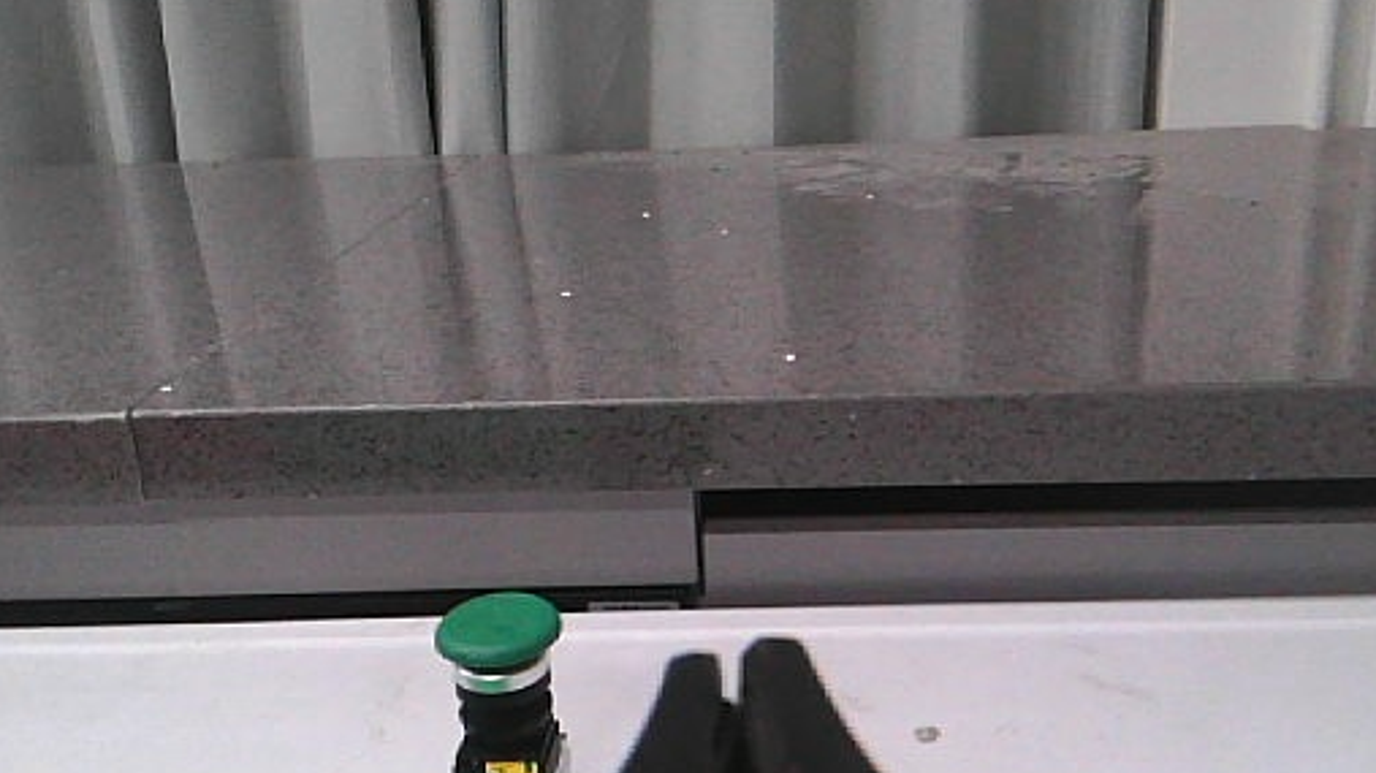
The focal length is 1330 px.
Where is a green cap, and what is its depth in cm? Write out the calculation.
Pixel: (498, 630)
Edge pixels: (439, 644), (558, 617)
Apparent span = √((558 − 439)² + (644 − 617)²) = 122 px
Real span ≈ 3.7 cm
Distance from the camera = focal length × real span ÷ apparent span = 1330 × 3.7 ÷ 122 = 40.3 cm
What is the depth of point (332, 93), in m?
1.141
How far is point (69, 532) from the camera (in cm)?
57.1
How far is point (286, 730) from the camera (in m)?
0.501
